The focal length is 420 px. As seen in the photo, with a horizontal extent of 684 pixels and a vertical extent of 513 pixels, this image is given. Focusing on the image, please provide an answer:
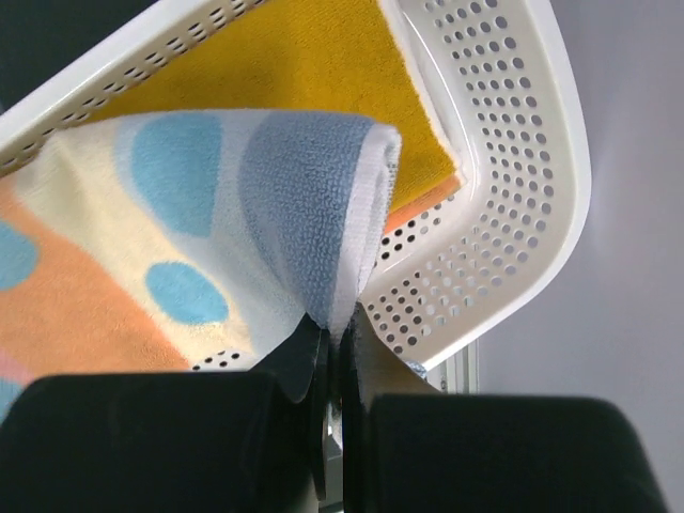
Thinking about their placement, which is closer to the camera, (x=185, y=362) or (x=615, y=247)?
(x=185, y=362)

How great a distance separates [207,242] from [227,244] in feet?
0.04

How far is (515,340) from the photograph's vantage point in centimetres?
38.5

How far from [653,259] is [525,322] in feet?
0.49

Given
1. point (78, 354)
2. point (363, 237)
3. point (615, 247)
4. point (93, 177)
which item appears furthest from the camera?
point (615, 247)

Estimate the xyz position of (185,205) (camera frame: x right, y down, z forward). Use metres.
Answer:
(-0.062, -0.020, 0.164)

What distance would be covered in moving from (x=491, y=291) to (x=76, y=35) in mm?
293

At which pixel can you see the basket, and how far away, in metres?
[513, 192], 0.293 metres

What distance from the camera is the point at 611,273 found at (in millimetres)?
254

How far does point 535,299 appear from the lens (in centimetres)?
33.7

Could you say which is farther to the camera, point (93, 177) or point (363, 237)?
point (93, 177)

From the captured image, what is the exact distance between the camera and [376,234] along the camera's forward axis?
11.9 cm

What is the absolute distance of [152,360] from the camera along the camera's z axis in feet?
0.73

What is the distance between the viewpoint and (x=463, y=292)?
29.2cm

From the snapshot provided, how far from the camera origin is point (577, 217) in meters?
0.25

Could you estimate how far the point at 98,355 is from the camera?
0.713ft

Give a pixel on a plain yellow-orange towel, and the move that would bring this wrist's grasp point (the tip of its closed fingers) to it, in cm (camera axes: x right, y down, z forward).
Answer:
(321, 75), offset (-0.8, -10.9, 6.0)

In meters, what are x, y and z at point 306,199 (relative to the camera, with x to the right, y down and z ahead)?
(-0.011, -0.016, 0.119)

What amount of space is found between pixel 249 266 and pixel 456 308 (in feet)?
0.57
